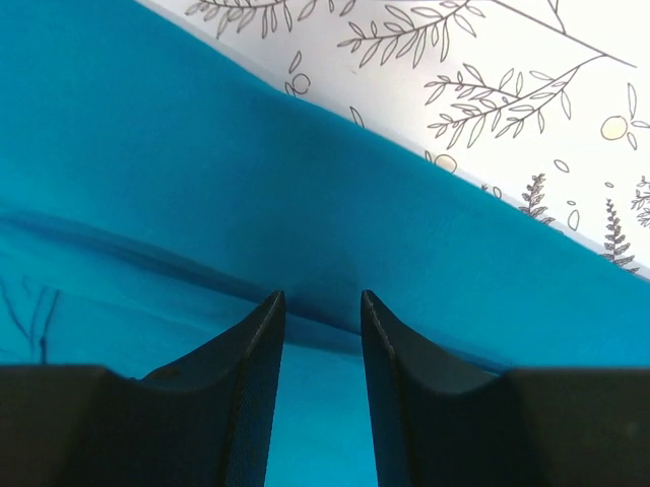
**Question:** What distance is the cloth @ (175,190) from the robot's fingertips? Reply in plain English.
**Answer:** My estimate: 6.6 cm.

